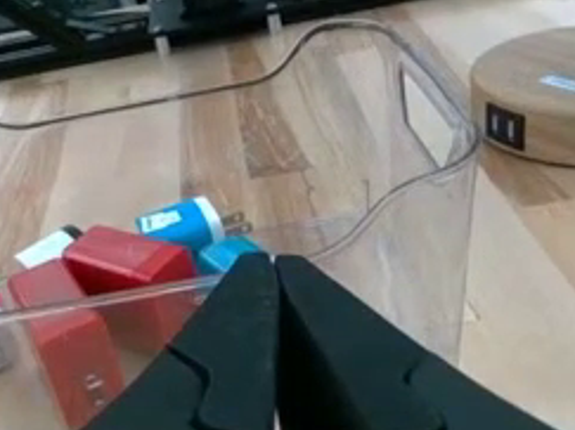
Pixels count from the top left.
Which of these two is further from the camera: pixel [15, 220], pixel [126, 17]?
Pixel [126, 17].

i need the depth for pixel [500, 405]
6.8 cm.

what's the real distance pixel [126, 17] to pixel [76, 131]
24.9 cm.

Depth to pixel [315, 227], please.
41.9 cm.

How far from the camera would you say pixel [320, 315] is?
8.6 cm.

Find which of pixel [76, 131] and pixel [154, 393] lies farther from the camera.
Pixel [76, 131].

